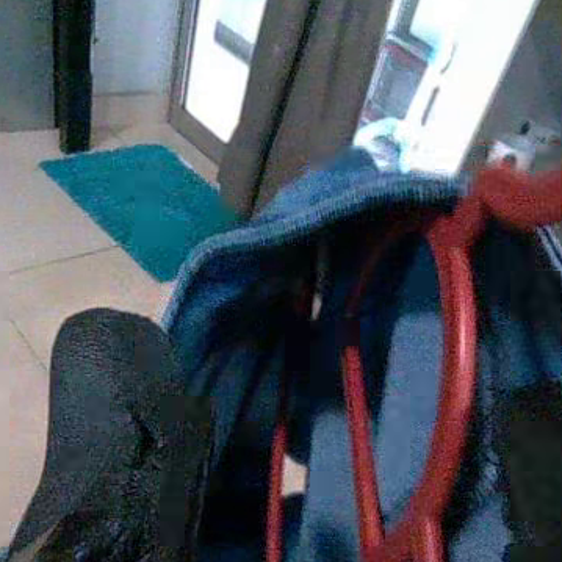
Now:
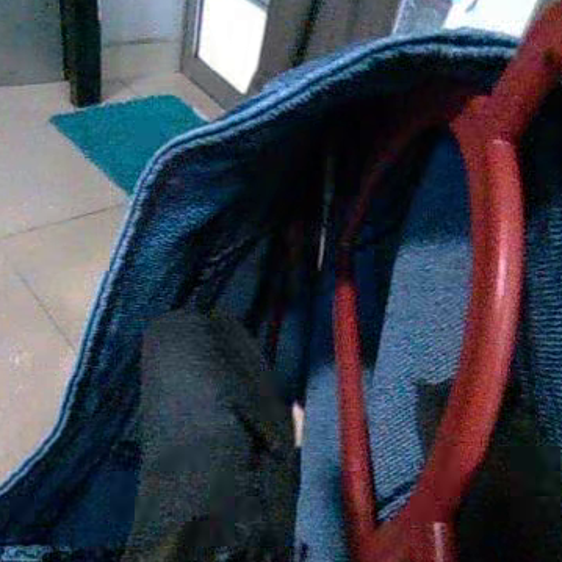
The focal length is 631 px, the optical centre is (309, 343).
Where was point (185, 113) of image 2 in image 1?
[171, 161]
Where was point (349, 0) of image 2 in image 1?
[330, 62]
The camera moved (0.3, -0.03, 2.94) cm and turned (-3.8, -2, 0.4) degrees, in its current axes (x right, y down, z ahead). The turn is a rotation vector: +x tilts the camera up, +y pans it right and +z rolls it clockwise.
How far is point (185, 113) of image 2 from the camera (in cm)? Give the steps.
In image 1: (171, 161)
Lens distortion: small
Without the rotation = (171, 161) rotated by (3.8, 2, -0.4) degrees = (190, 117)
Disparity in x = 190 − 185 = 5 px, too small to triangulate
Depth by eye ≈ 137.7 cm
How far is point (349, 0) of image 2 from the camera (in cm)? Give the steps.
In image 1: (330, 62)
Lens distortion: small
Without the rotation = (330, 62) rotated by (3.8, 2, -0.4) degrees = (351, 9)
Disparity in y = 9 − 0 = 9 px, too small to triangulate
Depth by eye ≈ 91.5 cm
